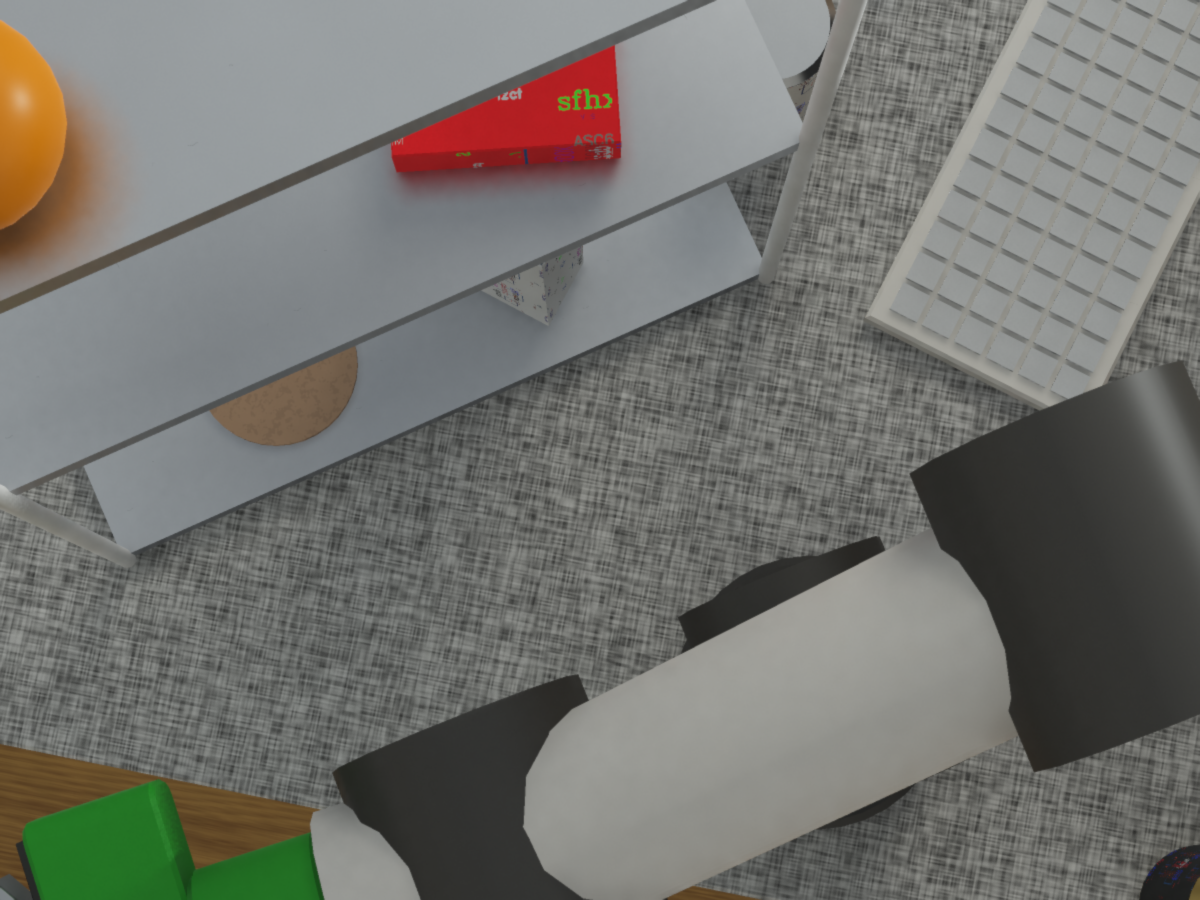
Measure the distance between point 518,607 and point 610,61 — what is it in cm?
39.2

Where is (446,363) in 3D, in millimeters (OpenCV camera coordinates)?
(-82, -46, 1404)

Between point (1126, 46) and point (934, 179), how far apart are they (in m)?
0.125

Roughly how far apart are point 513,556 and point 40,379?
1.182 ft

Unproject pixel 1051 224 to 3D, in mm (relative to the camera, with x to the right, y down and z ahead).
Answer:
(242, -121, 1414)

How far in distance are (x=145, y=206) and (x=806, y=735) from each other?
317mm

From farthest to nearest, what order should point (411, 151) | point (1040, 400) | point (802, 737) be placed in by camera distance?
point (1040, 400) > point (411, 151) > point (802, 737)

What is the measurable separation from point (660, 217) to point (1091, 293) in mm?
233

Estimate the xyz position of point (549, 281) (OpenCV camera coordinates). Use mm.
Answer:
(-25, -83, 1305)

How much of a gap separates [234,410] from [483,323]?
0.139 meters

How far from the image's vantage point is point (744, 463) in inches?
55.58

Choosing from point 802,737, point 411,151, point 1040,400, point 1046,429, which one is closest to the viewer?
point 1046,429

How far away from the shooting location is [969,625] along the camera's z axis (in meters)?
0.939

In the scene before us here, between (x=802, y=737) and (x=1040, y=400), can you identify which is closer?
(x=802, y=737)

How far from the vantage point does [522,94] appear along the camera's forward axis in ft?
3.603

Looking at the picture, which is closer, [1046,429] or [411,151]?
[1046,429]

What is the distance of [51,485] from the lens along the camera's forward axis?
1.410m

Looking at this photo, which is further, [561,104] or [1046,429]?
[561,104]

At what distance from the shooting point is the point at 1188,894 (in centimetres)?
127.0

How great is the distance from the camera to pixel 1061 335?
1.403 meters

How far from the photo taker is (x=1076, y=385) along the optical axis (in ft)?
4.593

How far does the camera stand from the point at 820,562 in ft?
4.120

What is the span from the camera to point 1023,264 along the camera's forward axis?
4.630 ft
